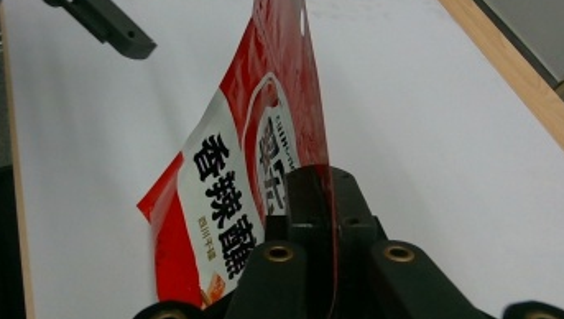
Let me know the depth of pixel (383,275). Tell me briefly. -> It's roughly 6.7 cm from the lens.
Give me the depth of pixel (536,245). Tell me briefly. -> Looks like 30.9 cm.
How much larger is the depth of pixel (175,99) than that of pixel (247,130)? Tell me briefly. -> My estimate is 15.6 cm.
How much distance lies between pixel (275,263) and pixel (165,211), point to point? Tell me briefly. -> 18.9 cm
